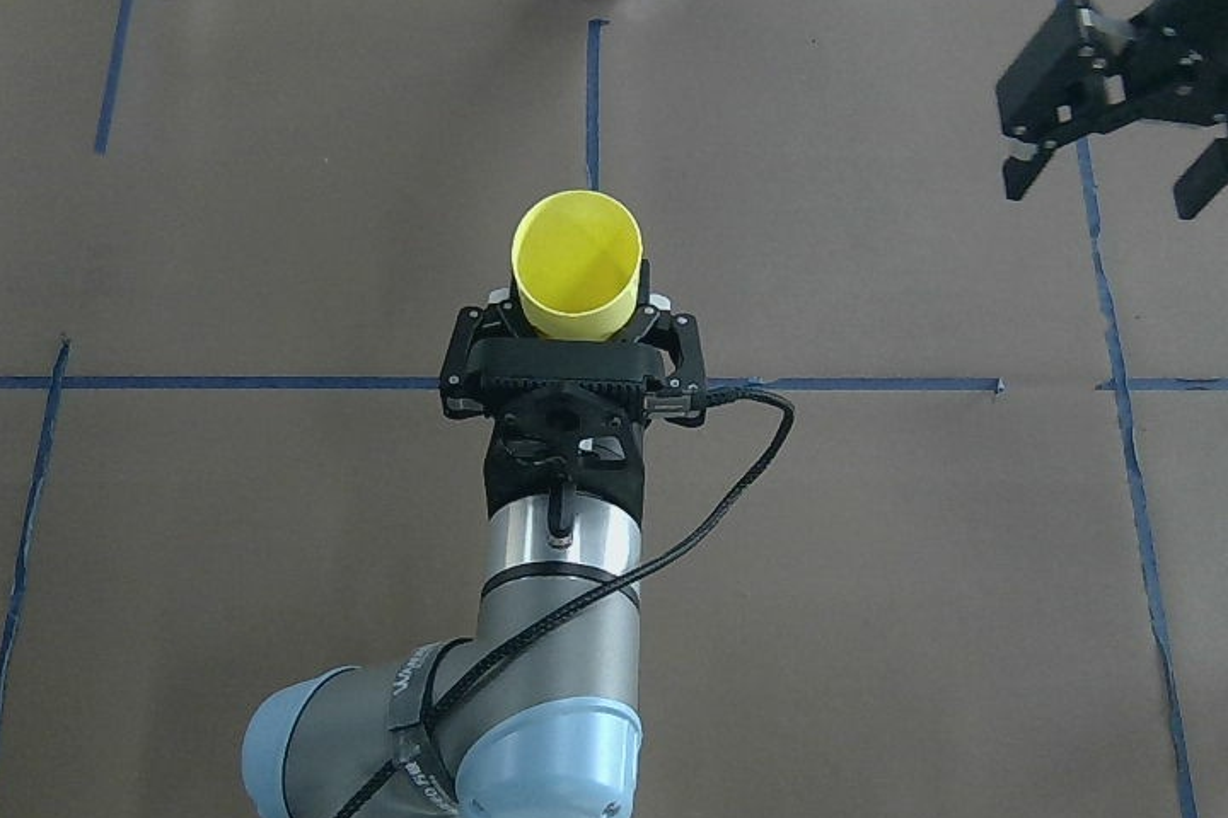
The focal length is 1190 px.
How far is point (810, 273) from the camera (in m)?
0.93
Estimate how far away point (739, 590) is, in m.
0.84
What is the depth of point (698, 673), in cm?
81.9
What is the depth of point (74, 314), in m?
0.91
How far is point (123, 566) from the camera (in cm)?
84.4
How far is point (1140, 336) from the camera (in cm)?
91.1
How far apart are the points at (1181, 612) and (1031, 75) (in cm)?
46.1
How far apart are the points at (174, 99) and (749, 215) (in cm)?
48.1
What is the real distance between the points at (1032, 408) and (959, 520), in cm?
11.2
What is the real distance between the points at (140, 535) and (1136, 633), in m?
0.70
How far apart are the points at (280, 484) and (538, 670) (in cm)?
42.9
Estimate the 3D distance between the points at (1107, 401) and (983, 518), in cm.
14.0
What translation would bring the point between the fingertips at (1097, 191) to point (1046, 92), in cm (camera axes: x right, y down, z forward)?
-5.4, -2.0, -8.0
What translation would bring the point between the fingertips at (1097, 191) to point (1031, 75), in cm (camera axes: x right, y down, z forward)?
-5.9, -2.9, -7.7
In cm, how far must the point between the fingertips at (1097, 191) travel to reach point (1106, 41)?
10.8
